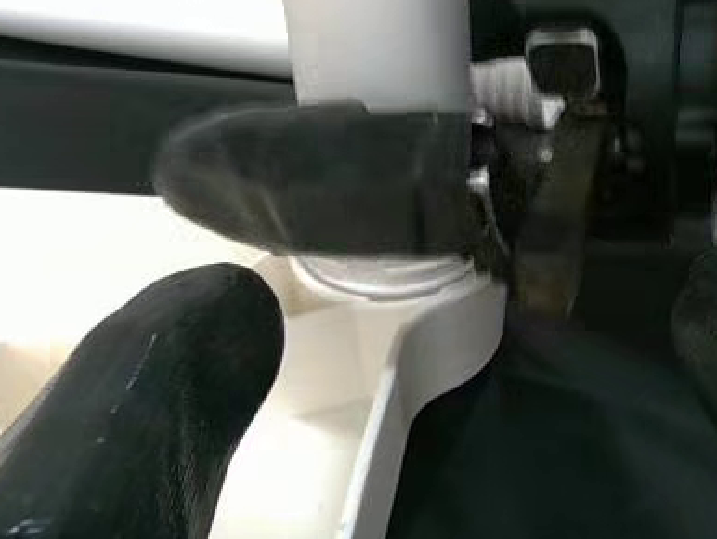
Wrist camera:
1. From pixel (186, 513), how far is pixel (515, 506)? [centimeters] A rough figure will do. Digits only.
12
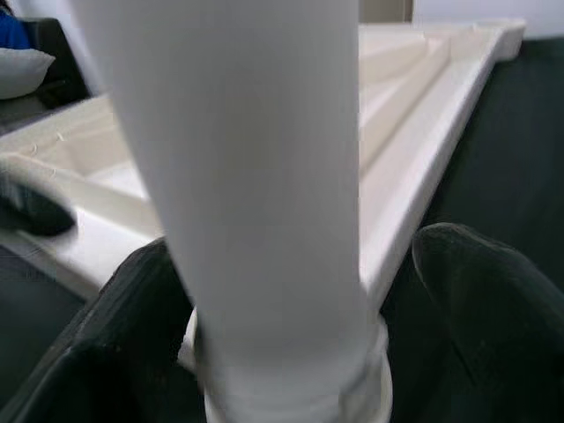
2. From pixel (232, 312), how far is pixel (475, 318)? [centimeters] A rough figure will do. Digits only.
5
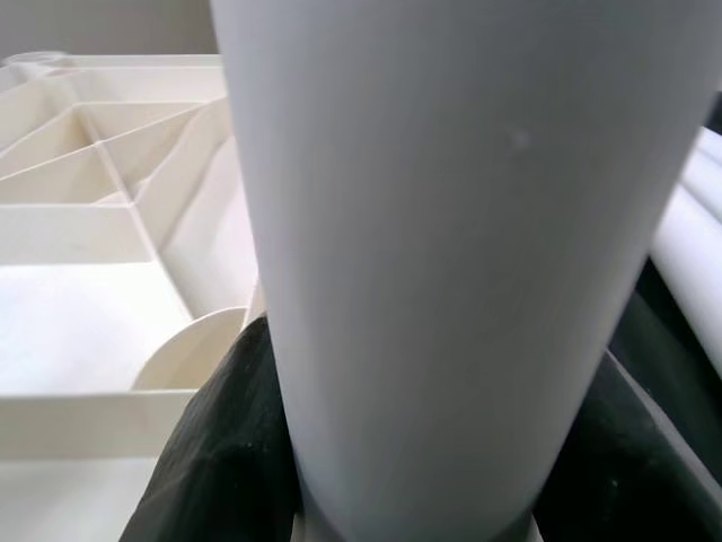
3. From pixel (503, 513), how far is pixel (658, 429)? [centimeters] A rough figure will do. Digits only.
2
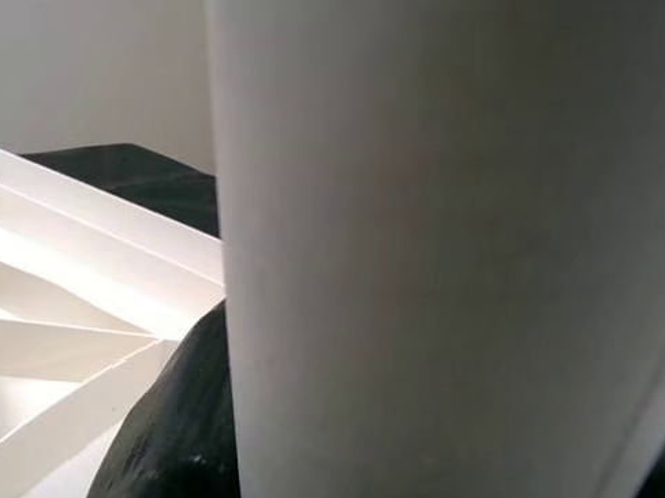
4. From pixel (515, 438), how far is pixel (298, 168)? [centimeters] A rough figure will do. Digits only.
3
